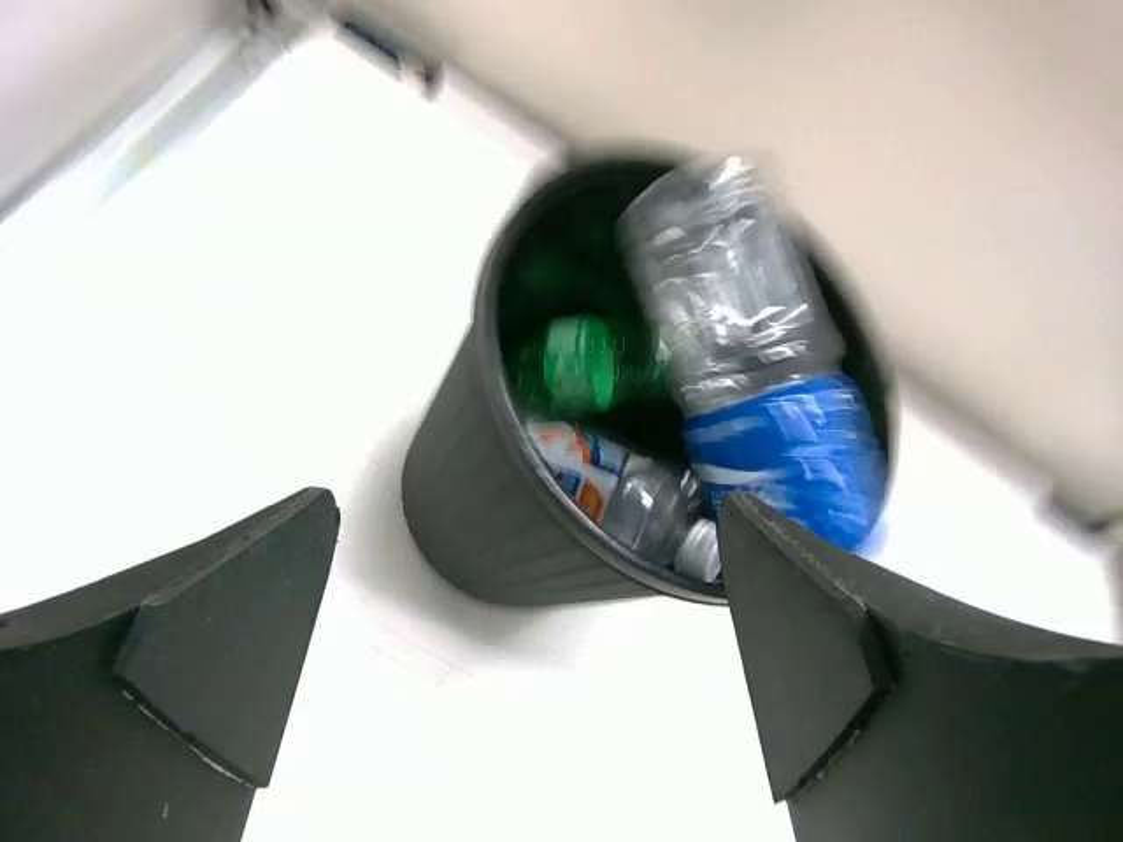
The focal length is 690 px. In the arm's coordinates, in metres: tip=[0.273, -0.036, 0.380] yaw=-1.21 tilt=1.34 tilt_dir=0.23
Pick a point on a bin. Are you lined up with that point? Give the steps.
Bin: pixel (488, 518)
Where the gripper would land if lowered straight down: (289, 657)
Gap right in the picture ≈ 0.069 m
Gap up in the picture ≈ 0.059 m
Picture right, in the arm's axes = (cos(yaw), sin(yaw)) = (cos(-1.21), sin(-1.21)) = (0.353, -0.936)
Picture up, in the arm's axes = (-sin(yaw), cos(yaw)) = (0.936, 0.353)
Move = gap right × picture right + gap up × picture up = 0.069 × (0.353, -0.936) + 0.059 × (0.936, 0.353) = (0.080, -0.044) m
Goal = tip + move = (0.273, -0.036) + (0.080, -0.044) = (0.353, -0.080) m
Length of the move = √(0.080² + (-0.044)²) = 0.091 m
Lined up (within 0.02 m)? 0.091 ≥ 0.02, so no
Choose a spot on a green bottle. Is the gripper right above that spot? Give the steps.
Green bottle: pixel (586, 363)
Where the gripper would land if lowered straight down: (289, 657)
Gap right in the picture ≈ 0.121 m
Gap up in the picture ≈ 0.157 m
Picture right, in the arm's axes = (cos(yaw), sin(yaw)) = (cos(-1.21), sin(-1.21)) = (0.353, -0.936)
Picture up, in the arm's axes = (-sin(yaw), cos(yaw)) = (0.936, 0.353)
Move = gap right × picture right + gap up × picture up = 0.121 × (0.353, -0.936) + 0.157 × (0.936, 0.353) = (0.190, -0.058) m
Goal = tip + move = (0.273, -0.036) + (0.190, -0.058) = (0.463, -0.094) m
Length of the move = √(0.190² + (-0.058)²) = 0.199 m
Lined up (within 0.02 m)? 0.199 ≥ 0.02, so no
